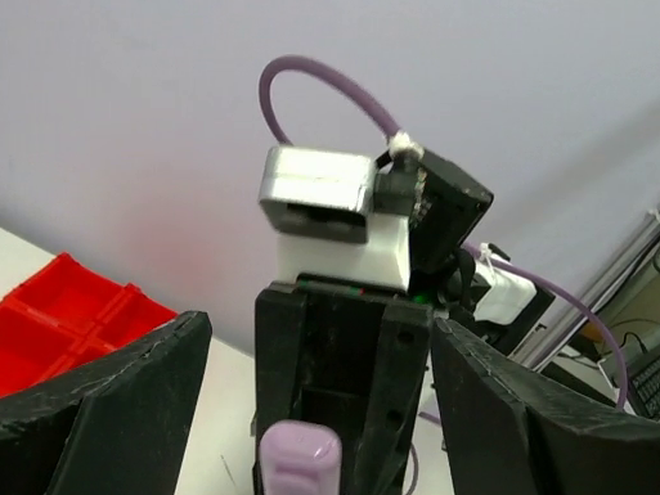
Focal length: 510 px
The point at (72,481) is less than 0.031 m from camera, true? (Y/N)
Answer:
N
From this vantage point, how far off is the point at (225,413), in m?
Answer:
0.778 m.
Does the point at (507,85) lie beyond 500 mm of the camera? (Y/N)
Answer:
Y
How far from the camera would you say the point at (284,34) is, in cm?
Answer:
It's 70.4 cm away.
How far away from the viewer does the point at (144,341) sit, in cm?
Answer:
It's about 11.7 cm away.
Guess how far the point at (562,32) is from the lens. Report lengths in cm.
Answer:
63.5 cm.
